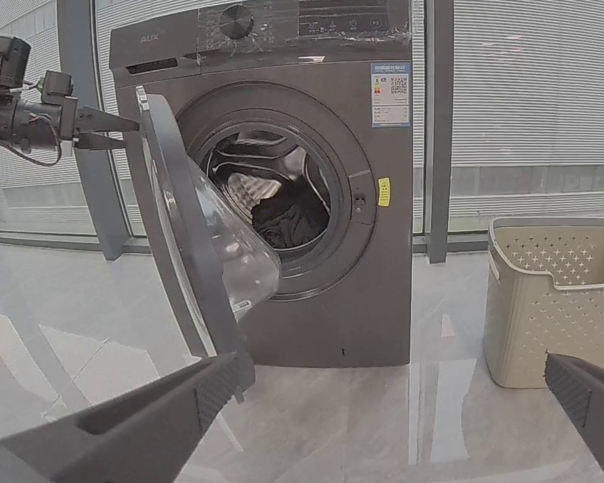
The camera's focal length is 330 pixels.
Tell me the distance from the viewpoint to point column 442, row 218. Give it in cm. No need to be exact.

Approximately 109 centimetres.

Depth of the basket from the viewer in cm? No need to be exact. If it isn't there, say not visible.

The depth is 48 centimetres.

